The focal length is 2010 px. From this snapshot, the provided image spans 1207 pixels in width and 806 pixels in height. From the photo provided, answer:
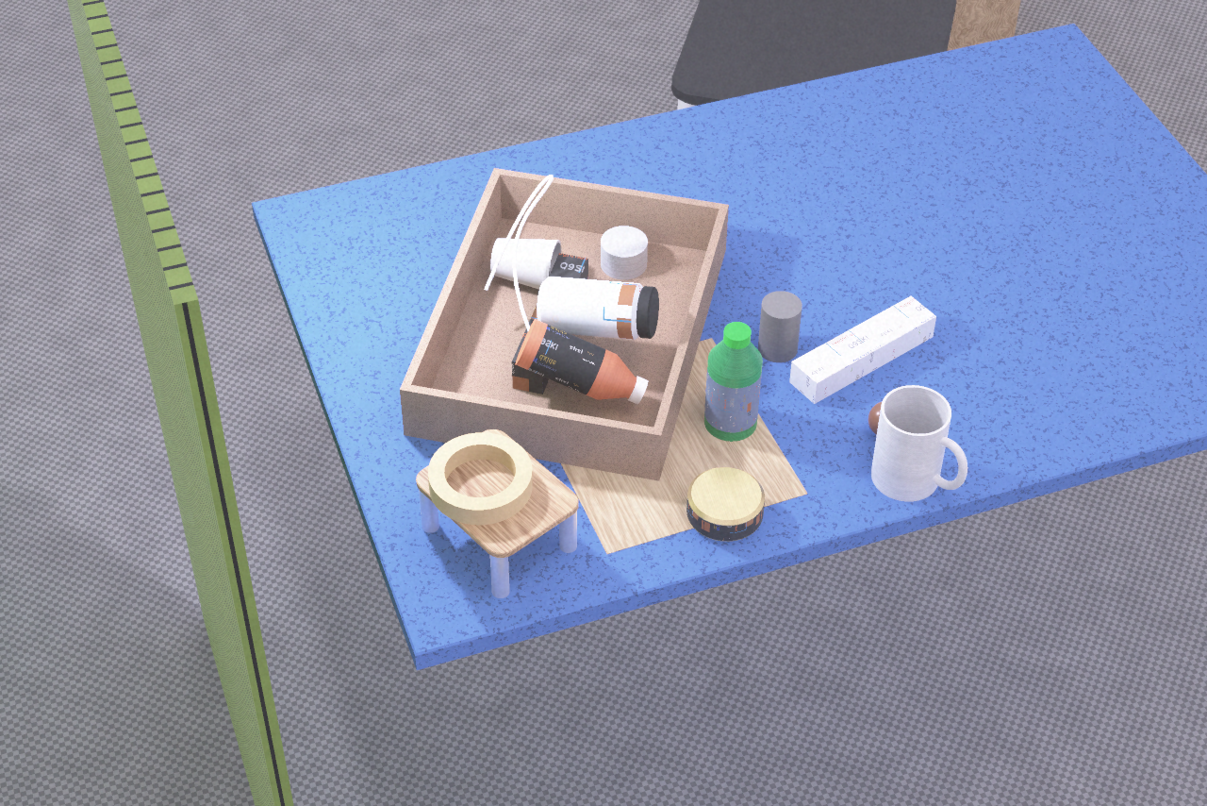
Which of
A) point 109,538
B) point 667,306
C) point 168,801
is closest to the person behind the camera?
point 667,306

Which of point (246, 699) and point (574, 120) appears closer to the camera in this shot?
point (246, 699)

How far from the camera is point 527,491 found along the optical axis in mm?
2132

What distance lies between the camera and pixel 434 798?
293.4cm

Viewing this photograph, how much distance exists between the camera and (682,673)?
3093 mm

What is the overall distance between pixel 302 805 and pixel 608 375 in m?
0.994

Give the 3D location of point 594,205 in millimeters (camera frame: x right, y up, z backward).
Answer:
(-11, 247, -2521)

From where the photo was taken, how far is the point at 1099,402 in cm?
235.8

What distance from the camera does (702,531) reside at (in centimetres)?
220.2

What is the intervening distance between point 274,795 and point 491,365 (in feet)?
1.840

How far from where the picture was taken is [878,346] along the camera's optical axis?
93.26 inches

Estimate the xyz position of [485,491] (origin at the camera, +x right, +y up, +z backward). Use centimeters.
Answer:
(-12.6, -9.4, -215.3)

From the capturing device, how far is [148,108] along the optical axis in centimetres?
405.4

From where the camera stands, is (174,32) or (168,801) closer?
(168,801)

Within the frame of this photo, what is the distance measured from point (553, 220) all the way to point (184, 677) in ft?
3.338

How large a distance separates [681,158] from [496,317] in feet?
1.275

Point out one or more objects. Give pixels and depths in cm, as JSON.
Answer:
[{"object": "cup", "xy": [528, 260], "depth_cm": 243.7}, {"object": "cylinder", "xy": [623, 252], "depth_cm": 247.3}]

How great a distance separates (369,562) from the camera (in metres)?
3.240
